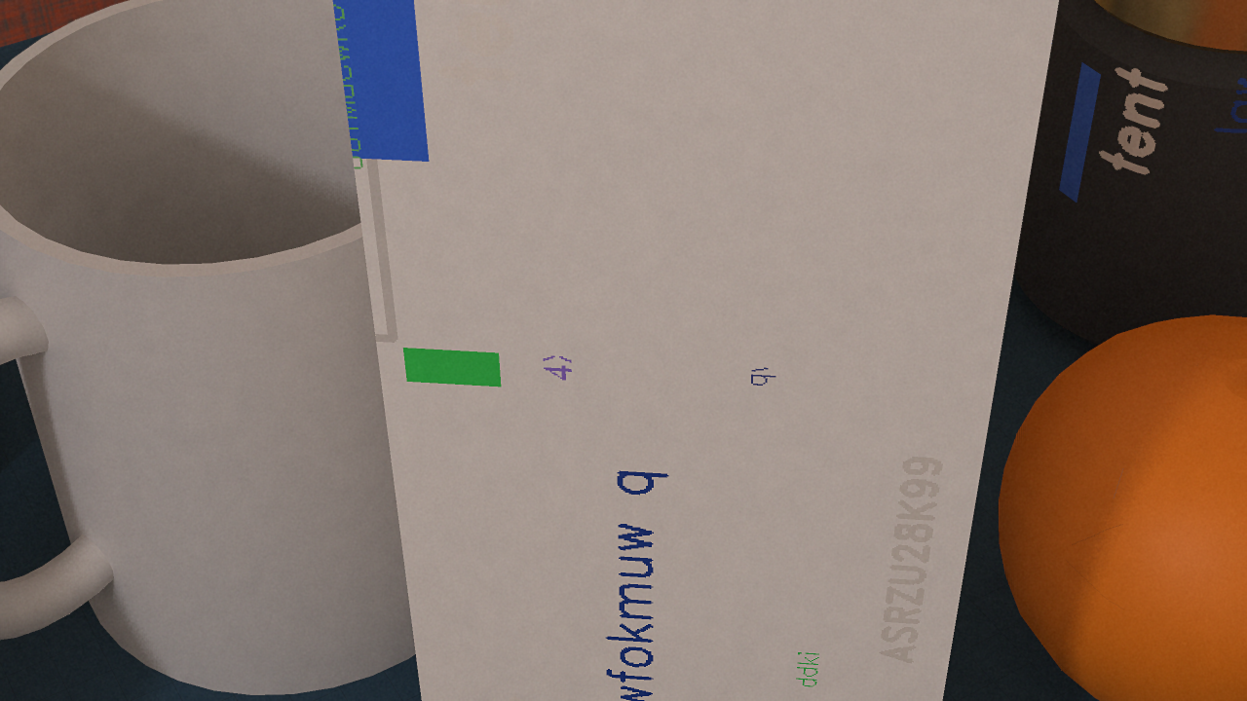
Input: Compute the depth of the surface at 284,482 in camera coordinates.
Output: about 0.314m
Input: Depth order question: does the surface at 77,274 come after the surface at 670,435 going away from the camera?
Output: yep
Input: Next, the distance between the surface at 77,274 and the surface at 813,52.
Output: about 0.137m
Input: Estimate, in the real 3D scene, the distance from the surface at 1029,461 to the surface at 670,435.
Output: about 0.108m
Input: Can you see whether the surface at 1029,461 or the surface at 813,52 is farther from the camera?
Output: the surface at 1029,461
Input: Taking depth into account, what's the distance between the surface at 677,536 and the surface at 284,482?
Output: about 0.090m
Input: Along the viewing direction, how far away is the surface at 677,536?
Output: about 0.250m
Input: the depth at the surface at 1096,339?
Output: about 0.411m
